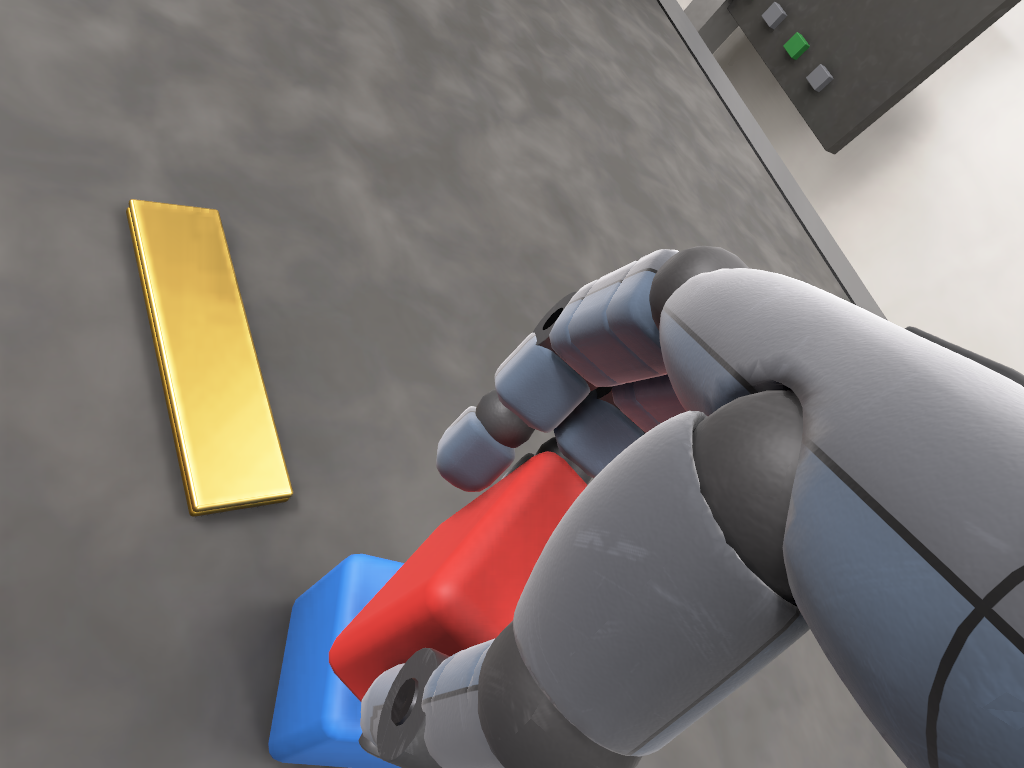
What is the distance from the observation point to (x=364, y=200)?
35.8 cm

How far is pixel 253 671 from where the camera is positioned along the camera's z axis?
0.214m

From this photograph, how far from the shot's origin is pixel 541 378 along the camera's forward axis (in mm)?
151

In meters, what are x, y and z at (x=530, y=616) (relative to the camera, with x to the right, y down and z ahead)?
(0.002, 0.028, 0.083)

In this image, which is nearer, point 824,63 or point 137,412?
point 137,412

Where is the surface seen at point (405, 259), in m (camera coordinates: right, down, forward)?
(-0.054, -0.064, 0.352)

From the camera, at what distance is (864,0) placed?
73.17 inches

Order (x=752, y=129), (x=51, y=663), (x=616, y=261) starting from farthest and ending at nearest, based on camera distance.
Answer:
(x=752, y=129)
(x=616, y=261)
(x=51, y=663)

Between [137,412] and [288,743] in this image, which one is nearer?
[288,743]

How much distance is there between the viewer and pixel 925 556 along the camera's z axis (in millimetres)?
51

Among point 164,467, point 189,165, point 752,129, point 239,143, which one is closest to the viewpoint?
point 164,467

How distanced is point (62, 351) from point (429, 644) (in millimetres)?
184

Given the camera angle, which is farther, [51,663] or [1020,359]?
[1020,359]

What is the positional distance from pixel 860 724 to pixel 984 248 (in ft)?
6.393

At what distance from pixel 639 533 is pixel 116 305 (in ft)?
0.791

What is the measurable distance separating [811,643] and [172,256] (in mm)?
373

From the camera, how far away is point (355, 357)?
0.301 metres

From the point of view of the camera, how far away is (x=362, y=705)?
0.409 feet

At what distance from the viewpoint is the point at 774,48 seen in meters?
2.051

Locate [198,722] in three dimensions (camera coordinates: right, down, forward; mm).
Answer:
(-91, 98, 199)

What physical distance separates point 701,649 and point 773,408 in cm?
2.6

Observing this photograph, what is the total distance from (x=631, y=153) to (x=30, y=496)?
506 mm

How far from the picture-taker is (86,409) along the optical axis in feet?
0.741
